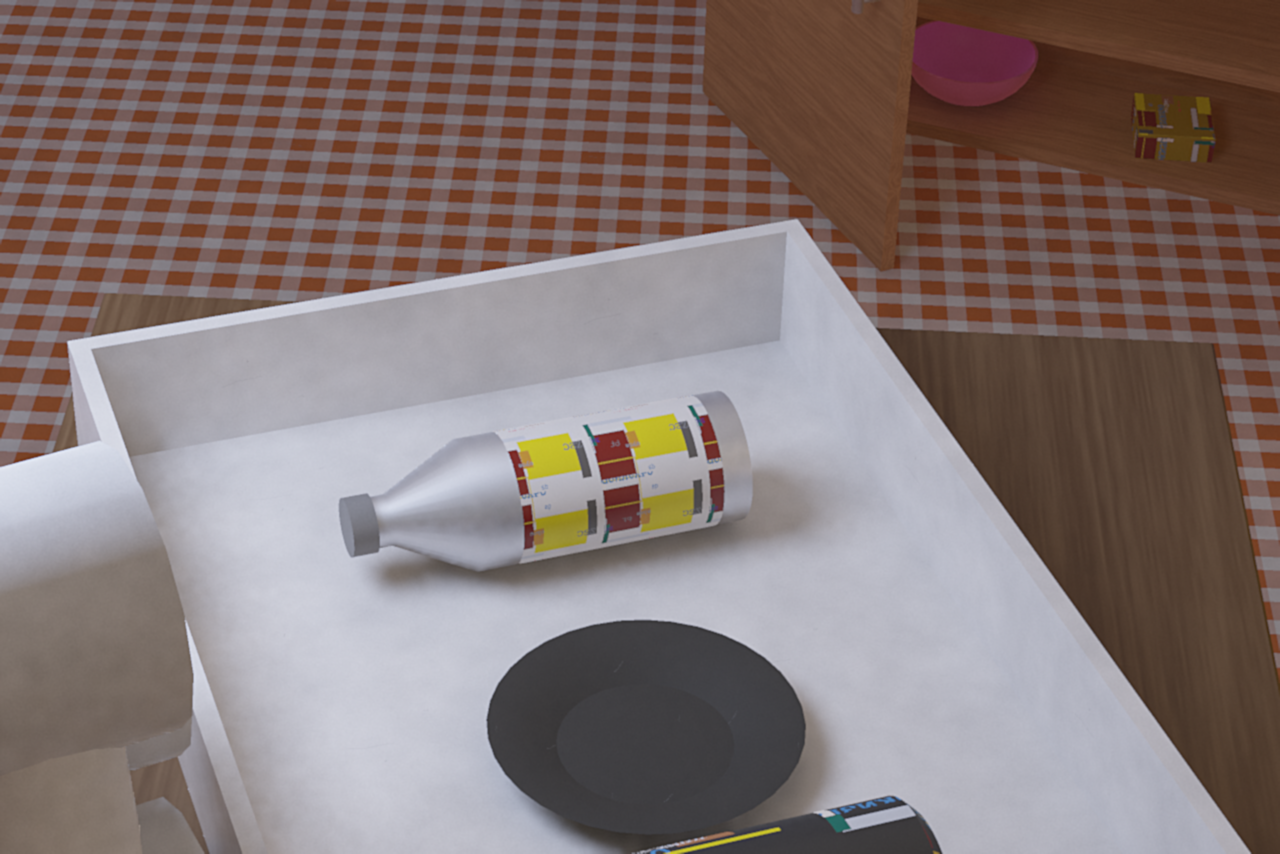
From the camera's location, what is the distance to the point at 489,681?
4.767 feet

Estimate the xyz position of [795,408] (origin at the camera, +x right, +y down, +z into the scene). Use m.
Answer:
(0.084, -0.010, 1.639)

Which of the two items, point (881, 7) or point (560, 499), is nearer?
point (560, 499)

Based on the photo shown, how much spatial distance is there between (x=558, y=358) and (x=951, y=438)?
9.85 inches

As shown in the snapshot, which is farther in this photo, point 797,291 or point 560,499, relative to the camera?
point 797,291

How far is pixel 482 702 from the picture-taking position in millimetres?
1441

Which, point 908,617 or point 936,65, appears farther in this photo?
point 936,65

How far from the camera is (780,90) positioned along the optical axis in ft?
9.695

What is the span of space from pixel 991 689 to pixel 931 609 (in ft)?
0.210

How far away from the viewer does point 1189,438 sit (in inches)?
64.24

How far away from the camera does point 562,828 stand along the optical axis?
4.505 feet

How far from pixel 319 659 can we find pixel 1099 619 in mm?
386

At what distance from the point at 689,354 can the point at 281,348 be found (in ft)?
0.767

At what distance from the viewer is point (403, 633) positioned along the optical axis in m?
1.480

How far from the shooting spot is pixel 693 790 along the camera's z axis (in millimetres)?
1390

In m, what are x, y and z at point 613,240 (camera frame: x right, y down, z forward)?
(-0.025, -0.178, 2.894)

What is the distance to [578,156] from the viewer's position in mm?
3016
